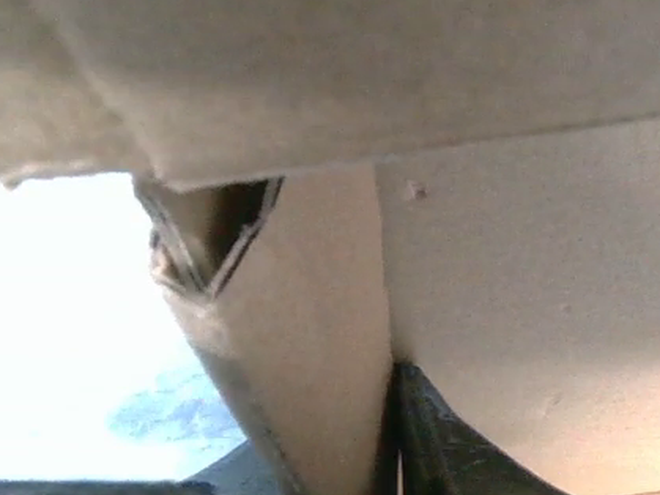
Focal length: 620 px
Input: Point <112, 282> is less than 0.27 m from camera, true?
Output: Yep.
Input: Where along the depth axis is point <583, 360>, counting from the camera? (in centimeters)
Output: 15.4 cm.
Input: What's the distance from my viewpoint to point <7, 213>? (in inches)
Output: 7.8 in.
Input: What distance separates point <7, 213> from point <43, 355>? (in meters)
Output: 0.046 m.
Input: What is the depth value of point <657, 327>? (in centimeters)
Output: 14.9 cm.
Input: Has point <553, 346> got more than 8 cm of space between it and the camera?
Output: Yep.
